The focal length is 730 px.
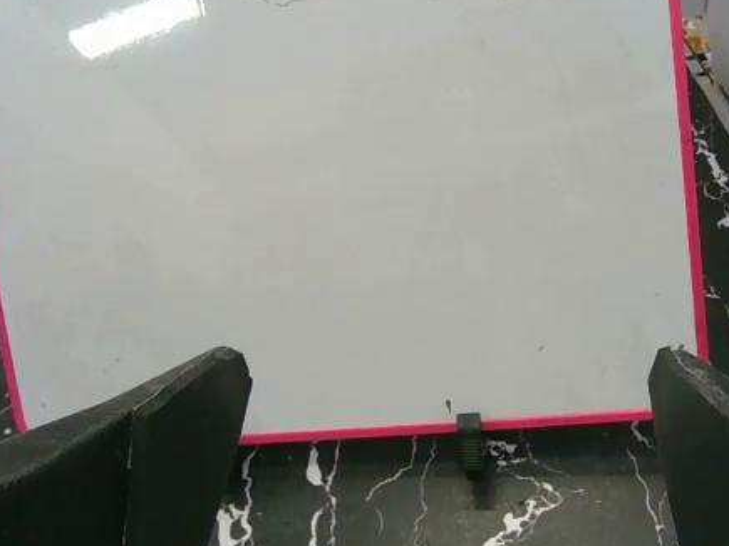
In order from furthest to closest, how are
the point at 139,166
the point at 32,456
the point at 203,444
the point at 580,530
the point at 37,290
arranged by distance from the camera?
the point at 37,290
the point at 139,166
the point at 580,530
the point at 203,444
the point at 32,456

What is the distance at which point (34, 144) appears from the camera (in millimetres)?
454

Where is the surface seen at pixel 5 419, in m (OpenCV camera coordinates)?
(-0.241, 0.101, 0.539)

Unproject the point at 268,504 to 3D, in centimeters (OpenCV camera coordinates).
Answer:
(-5.4, 13.7, 44.0)

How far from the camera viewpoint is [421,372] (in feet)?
1.329

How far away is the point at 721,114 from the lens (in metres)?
0.567

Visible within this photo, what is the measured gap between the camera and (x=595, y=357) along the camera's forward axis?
0.375 meters

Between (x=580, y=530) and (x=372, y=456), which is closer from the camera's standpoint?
(x=580, y=530)

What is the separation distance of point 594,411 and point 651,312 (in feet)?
0.205

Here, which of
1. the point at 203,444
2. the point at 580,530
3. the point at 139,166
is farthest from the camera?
the point at 139,166

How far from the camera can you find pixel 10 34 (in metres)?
0.448

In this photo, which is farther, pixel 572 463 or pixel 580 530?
pixel 572 463

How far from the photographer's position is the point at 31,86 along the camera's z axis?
1.473ft

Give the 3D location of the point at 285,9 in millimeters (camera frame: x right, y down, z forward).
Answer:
(-40, -140, 398)

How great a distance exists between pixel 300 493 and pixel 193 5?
0.282 m

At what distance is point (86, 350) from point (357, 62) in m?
0.237

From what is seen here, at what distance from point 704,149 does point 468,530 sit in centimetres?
35.4

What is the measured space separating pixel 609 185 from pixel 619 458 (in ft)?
0.518

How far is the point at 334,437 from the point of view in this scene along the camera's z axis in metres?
0.426

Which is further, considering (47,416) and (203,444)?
(47,416)

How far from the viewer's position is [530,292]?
381 millimetres

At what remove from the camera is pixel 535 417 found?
1.271 ft

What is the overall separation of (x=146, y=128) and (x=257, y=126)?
0.216ft
